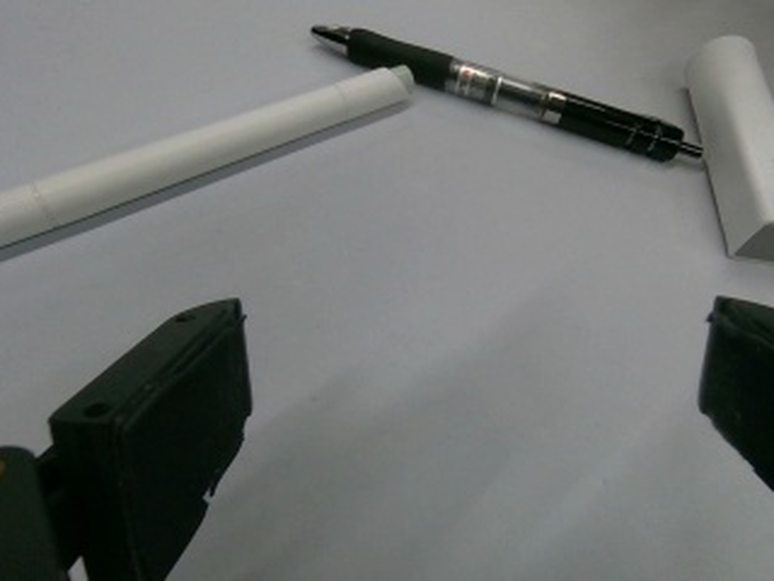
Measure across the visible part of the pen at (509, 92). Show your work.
Actual span ≈ 14.7 cm
Opposite edges: (312, 30), (699, 153)
Span in the image = √((699 - 312)² + (153 - 30)²) = 406 px
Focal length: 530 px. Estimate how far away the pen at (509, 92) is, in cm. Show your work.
Distance = focal length × actual span / span in the image = 530 × 14.7 / 406 = 19.2 cm
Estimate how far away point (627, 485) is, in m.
0.127
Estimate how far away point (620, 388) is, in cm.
14.0
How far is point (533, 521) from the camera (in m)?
0.120
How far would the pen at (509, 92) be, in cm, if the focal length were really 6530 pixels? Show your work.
Distance = focal length × actual span / span in the image = 6530 × 14.7 / 406 = 236.4 cm
